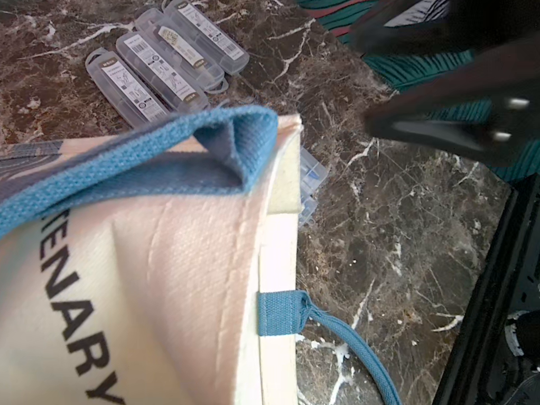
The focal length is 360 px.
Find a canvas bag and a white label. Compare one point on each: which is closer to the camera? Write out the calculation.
Canvas bag: at (164, 212), depth ≈ 10.4 cm
White label: at (192, 14), depth ≈ 49.7 cm
Comparison: 10.4 < 49.7
Closer: canvas bag
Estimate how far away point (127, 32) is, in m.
0.477
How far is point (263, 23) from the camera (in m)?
0.565
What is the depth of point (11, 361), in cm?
11.1
